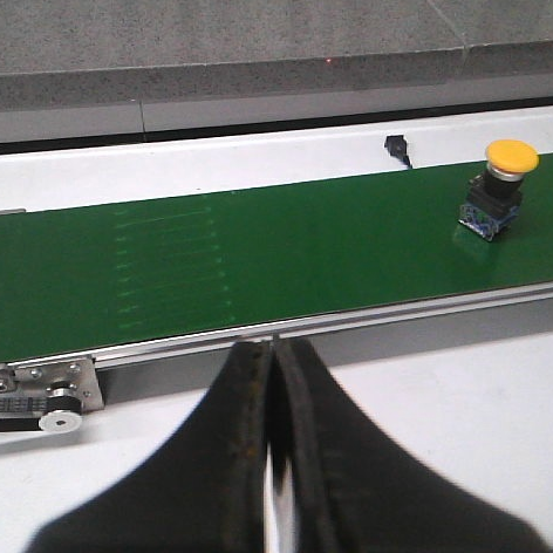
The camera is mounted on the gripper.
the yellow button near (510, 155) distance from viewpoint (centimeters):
41.3
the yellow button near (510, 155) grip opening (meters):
0.035
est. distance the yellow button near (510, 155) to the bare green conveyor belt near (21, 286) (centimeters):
36.5
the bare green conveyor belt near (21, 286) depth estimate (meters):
0.421
